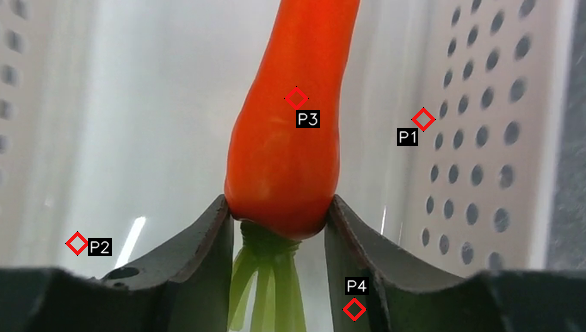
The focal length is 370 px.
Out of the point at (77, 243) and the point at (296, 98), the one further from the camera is the point at (77, 243).
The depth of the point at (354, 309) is 8 centimeters.
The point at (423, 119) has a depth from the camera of 19 centimeters.
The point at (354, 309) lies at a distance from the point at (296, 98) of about 7 centimeters.
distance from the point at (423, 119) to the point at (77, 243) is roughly 18 centimeters
